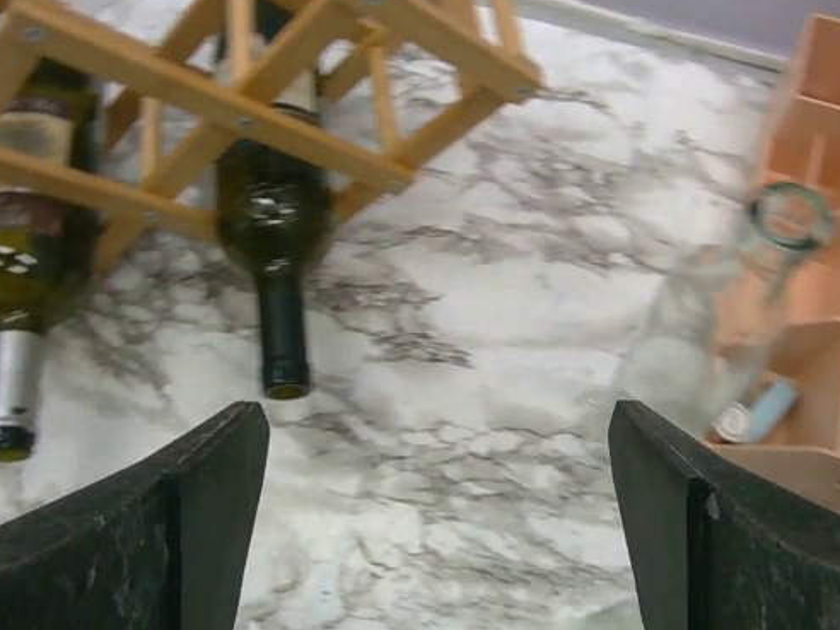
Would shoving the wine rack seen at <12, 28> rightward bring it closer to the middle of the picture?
Yes.

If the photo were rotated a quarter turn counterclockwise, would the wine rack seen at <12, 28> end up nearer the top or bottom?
Bottom.

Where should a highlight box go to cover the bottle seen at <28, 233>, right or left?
Left.

